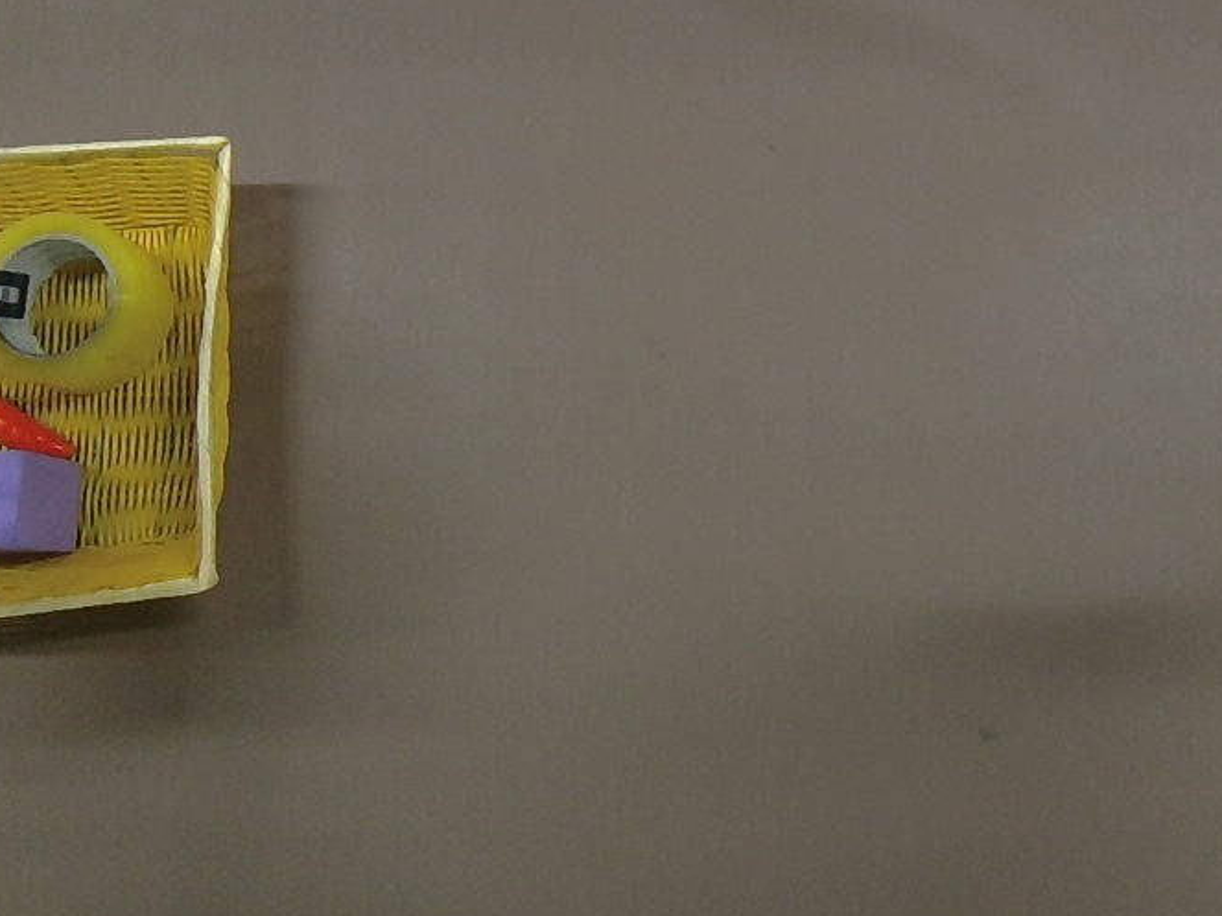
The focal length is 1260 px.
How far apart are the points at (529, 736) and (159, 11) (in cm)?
58.4
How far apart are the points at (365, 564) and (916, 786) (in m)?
0.401
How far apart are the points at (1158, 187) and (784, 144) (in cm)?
26.9
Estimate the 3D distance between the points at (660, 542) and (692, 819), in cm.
18.5
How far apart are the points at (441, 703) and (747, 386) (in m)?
0.298
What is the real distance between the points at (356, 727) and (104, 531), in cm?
21.3
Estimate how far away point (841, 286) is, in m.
0.890
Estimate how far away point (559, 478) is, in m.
0.871
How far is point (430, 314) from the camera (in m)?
0.886
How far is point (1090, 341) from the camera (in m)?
0.888
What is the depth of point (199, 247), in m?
0.872
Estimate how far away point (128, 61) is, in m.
0.906
